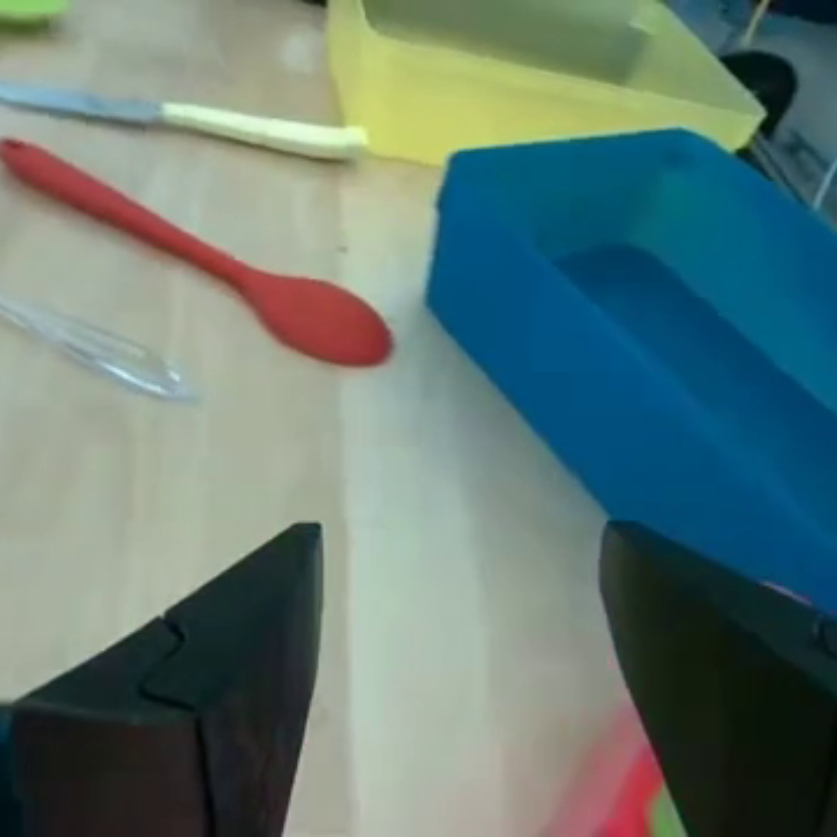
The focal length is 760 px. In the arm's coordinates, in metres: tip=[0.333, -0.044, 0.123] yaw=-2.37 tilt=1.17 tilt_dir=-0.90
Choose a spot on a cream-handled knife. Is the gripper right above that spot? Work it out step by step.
Cream-handled knife: at (163, 115)
Going straight down, the gripper lands at: (314, 835)
Gap right in the picture ~ -0.110 m
Gap up in the picture ~ 0.329 m
Picture right, in the arm's axes = (cos(yaw), sin(yaw)) = (cos(-2.37), sin(-2.37)) = (-0.717, -0.697)
Picture up, in the arm's axes = (-sin(yaw), cos(yaw)) = (0.697, -0.717)
Move = gap right * picture right + gap up * picture up = -0.110 * (-0.717, -0.697) + 0.329 * (0.697, -0.717) = (0.308, -0.159) m
New position = tip + move = (0.333, -0.044) + (0.308, -0.159) = (0.641, -0.203) m
Length of the move = sqrt(0.308**2 + (-0.159)**2) = 0.347 m
Lined up (within 0.02 m)? 0.347 >= 0.02, so no
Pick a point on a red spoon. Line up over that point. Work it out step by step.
Red spoon: at (198, 245)
Going straight down, the gripper lands at: (314, 835)
Gap right in the picture ~ -0.072 m
Gap up in the picture ~ 0.227 m
Picture right, in the arm's axes = (cos(yaw), sin(yaw)) = (cos(-2.37), sin(-2.37)) = (-0.717, -0.697)
Picture up, in the arm's axes = (-sin(yaw), cos(yaw)) = (0.697, -0.717)
Move = gap right * picture right + gap up * picture up = -0.072 * (-0.717, -0.697) + 0.227 * (0.697, -0.717) = (0.210, -0.113) m
New position = tip + move = (0.333, -0.044) + (0.210, -0.113) = (0.543, -0.157) m
Length of the move = sqrt(0.210**2 + (-0.113)**2) = 0.238 m
Lined up before moving (within 0.02 m)? 0.238 >= 0.02, so no
